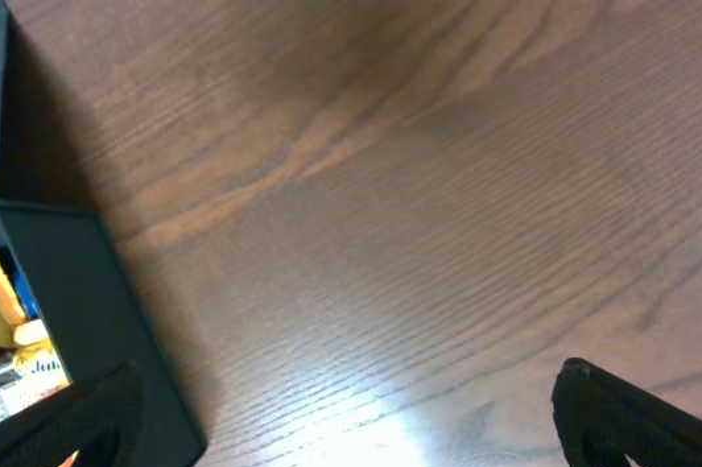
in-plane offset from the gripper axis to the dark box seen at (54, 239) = 6.7 inches to the left and 1.3 inches down
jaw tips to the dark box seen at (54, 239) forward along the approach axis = 6.0 inches
